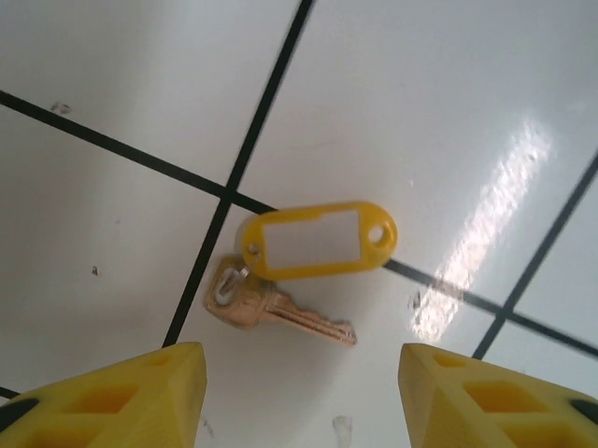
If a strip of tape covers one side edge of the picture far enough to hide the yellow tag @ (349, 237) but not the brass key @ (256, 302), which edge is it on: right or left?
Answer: right
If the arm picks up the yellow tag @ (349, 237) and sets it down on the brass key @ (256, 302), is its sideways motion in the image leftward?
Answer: yes
